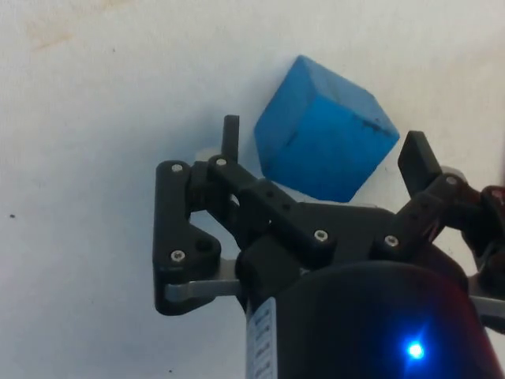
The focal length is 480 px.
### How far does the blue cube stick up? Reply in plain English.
Its top is 5.7 cm up.

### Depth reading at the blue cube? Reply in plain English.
Somewhere near 21.6 cm.

